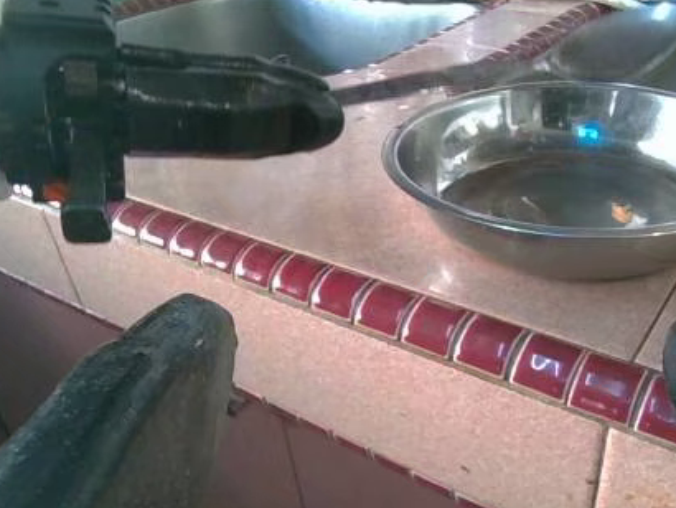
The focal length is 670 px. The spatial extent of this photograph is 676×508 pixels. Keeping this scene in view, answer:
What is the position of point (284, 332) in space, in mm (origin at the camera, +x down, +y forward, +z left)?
(31, 261, 20)

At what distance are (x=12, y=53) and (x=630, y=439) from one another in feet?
0.653

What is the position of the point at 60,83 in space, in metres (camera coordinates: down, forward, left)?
(-0.046, 0.192, 0.075)

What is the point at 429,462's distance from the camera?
0.796ft

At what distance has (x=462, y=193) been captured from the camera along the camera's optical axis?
0.279m

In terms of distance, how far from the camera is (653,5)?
22.20 inches

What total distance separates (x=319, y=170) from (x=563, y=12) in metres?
0.346

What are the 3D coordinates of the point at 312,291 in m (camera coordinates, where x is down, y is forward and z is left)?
(0.014, 0.246, 0.009)

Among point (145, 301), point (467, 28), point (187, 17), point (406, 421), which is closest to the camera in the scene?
point (406, 421)

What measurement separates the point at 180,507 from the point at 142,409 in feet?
0.049

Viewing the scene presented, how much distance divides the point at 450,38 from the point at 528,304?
0.355m

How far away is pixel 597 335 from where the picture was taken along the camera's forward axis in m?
0.202

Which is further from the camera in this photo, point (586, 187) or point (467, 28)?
point (467, 28)

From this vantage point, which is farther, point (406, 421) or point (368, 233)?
point (368, 233)

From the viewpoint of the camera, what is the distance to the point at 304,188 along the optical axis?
12.48 inches

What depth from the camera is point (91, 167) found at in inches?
7.62

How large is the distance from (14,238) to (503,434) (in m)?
0.311

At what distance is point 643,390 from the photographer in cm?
17.7

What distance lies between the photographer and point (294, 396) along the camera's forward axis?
28.1 cm

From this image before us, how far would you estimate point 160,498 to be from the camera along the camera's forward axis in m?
0.071

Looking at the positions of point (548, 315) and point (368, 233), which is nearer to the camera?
point (548, 315)

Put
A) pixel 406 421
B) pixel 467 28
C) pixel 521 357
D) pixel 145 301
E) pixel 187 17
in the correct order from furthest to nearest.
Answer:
1. pixel 187 17
2. pixel 467 28
3. pixel 145 301
4. pixel 406 421
5. pixel 521 357

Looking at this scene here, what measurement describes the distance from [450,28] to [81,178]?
0.427 meters
